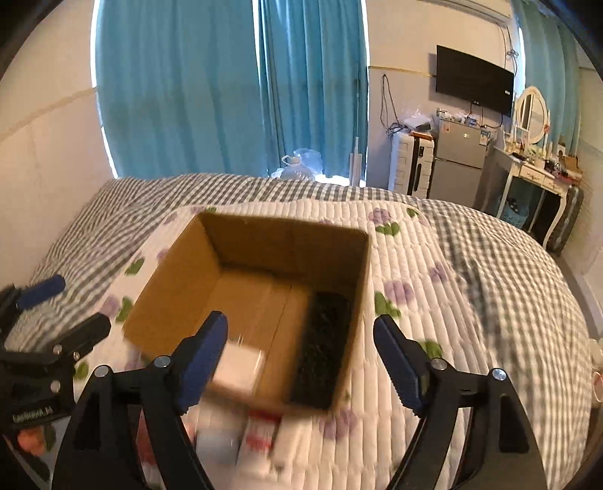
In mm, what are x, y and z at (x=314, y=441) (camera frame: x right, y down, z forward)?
(14, 197, 185)

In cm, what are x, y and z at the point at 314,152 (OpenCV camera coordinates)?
(11.5, -87.9, 189.3)

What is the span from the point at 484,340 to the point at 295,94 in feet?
7.15

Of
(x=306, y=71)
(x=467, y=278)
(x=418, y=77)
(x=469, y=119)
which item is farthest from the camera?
(x=306, y=71)

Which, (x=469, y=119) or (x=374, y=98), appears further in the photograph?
(x=374, y=98)

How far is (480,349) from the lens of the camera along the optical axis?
7.17 inches

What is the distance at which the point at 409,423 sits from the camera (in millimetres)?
164

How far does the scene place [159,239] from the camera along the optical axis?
394 millimetres

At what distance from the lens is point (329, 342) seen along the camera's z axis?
24.8 centimetres

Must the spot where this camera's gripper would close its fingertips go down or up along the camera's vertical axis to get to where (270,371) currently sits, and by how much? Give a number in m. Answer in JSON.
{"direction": "down", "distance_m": 0.099}

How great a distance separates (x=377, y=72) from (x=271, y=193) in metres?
1.72

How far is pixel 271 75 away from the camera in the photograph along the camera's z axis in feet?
5.34

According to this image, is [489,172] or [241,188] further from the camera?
[489,172]

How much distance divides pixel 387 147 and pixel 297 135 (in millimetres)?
834

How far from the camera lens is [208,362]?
3.25 inches

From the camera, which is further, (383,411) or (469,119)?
(469,119)

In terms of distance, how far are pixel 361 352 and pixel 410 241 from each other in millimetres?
206

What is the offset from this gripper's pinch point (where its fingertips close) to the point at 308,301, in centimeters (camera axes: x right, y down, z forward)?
(0.8, 2.6, 17.1)

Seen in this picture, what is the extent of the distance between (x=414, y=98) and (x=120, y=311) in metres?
2.09

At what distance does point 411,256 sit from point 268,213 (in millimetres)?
268

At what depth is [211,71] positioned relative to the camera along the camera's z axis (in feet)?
3.55

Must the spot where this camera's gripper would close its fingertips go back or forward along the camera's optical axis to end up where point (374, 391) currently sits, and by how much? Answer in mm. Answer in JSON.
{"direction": "forward", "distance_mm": 79}

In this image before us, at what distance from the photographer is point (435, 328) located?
0.24 metres

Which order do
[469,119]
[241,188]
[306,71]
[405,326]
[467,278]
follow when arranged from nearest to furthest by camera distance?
[405,326]
[467,278]
[241,188]
[469,119]
[306,71]

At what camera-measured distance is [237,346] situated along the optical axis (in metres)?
0.25

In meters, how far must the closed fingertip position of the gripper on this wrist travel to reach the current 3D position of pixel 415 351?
0.07

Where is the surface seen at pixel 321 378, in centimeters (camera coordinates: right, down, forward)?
(2.2, 13.3, 22.2)
